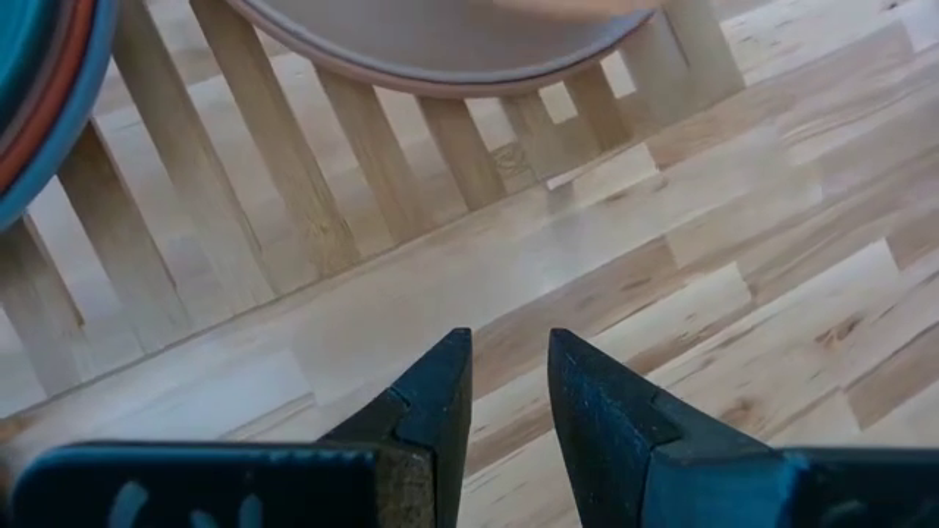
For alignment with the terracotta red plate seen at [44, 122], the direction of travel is left.
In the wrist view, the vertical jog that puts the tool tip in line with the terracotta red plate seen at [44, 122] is 5 centimeters up.
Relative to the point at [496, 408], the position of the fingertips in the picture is higher.
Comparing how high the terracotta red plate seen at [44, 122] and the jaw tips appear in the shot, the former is higher.
